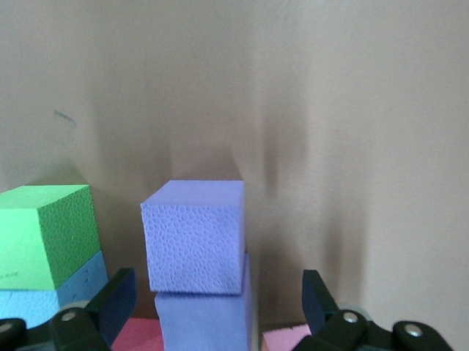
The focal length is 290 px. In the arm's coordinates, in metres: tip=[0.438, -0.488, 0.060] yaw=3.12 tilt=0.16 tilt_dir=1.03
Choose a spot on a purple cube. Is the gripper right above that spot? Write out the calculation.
Purple cube: at (193, 219)
Going straight down, the gripper lands at: (221, 276)
Error right in the image ≈ -0.015 m
Error up in the image ≈ 0.038 m
Image right, in the arm's axes = (cos(yaw), sin(yaw)) = (cos(3.12), sin(3.12)) = (-1.000, 0.022)
Image up, in the arm's axes = (-sin(yaw), cos(yaw)) = (-0.022, -1.000)
Move = error right × image right + error up × image up = -0.015 × (-1.000, 0.022) + 0.038 × (-0.022, -1.000) = (0.014, -0.038) m
New position = tip + move = (0.438, -0.488) + (0.014, -0.038) = (0.452, -0.526) m
Length of the move = √(0.014² + (-0.038)²) = 0.040 m
Lined up (within 0.02 m)? 0.040 ≥ 0.02, so no
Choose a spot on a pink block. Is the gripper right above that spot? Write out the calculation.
Pink block: at (141, 334)
Going straight down, the gripper lands at: (221, 276)
Error right in the image ≈ -0.080 m
Error up in the image ≈ -0.090 m
Image right, in the arm's axes = (cos(yaw), sin(yaw)) = (cos(3.12), sin(3.12)) = (-1.000, 0.022)
Image up, in the arm's axes = (-sin(yaw), cos(yaw)) = (-0.022, -1.000)
Move = error right × image right + error up × image up = -0.080 × (-1.000, 0.022) + (-0.090) × (-0.022, -1.000) = (0.082, 0.088) m
New position = tip + move = (0.438, -0.488) + (0.082, 0.088) = (0.520, -0.400) m
Length of the move = √(0.082² + 0.088²) = 0.120 m
Lined up (within 0.02 m)? 0.120 ≥ 0.02, so no
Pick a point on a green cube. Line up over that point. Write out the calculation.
Green cube: at (49, 238)
Going straight down, the gripper lands at: (221, 276)
Error right in the image ≈ -0.118 m
Error up in the image ≈ 0.017 m
Image right, in the arm's axes = (cos(yaw), sin(yaw)) = (cos(3.12), sin(3.12)) = (-1.000, 0.022)
Image up, in the arm's axes = (-sin(yaw), cos(yaw)) = (-0.022, -1.000)
Move = error right × image right + error up × image up = -0.118 × (-1.000, 0.022) + 0.017 × (-0.022, -1.000) = (0.118, -0.020) m
New position = tip + move = (0.438, -0.488) + (0.118, -0.020) = (0.556, -0.508) m
Length of the move = √(0.118² + (-0.020)²) = 0.120 m
Lined up to begin with (within 0.02 m)? 0.120 ≥ 0.02, so no
